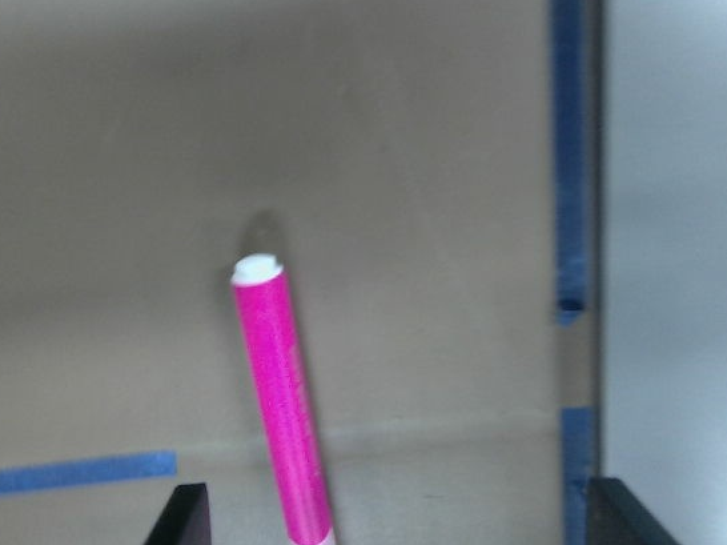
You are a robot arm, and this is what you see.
| distance from camera to the spot at pixel (x=522, y=8) | 184 mm. |
| the spot at pixel (x=290, y=429) → the spot at pixel (x=619, y=381) length | 113 mm. |
| the spot at pixel (x=522, y=8) to the spot at pixel (x=268, y=489) dist | 185 mm. |
| the spot at pixel (x=717, y=524)–the spot at pixel (x=457, y=485) distance | 96 mm. |
